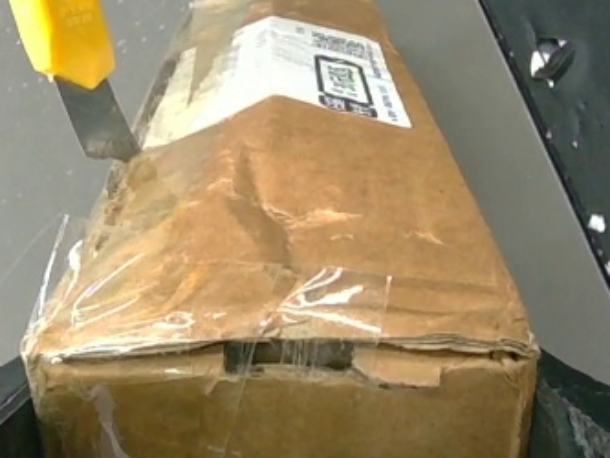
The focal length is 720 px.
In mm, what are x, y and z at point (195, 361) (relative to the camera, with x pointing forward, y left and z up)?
(92, 14, -17)

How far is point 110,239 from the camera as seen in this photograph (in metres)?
0.113

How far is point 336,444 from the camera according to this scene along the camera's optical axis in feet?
0.317

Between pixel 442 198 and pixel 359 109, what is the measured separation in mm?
37

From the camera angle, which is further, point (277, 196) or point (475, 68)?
point (475, 68)

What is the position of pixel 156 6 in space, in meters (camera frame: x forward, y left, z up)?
(0.402, 0.084, 0.125)

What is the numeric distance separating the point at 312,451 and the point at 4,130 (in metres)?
0.430

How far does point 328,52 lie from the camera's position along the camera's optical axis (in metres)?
0.191

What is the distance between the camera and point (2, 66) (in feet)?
1.553

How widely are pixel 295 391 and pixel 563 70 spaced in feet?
0.742

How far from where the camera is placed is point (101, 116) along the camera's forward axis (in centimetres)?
14.8

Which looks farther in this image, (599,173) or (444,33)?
(444,33)

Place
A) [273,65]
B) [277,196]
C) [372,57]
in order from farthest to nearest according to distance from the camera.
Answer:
[372,57] > [273,65] > [277,196]

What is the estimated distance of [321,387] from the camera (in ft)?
0.306

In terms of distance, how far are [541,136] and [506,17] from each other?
0.052m

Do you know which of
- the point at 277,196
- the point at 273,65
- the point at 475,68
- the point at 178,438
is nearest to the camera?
the point at 178,438

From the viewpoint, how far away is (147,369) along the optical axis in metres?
0.092

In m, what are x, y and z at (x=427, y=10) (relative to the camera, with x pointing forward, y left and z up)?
(0.313, -0.053, 0.095)

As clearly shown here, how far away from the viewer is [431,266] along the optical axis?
0.107 meters

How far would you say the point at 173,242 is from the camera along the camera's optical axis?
105 mm

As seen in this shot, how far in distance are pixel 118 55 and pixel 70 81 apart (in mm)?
289
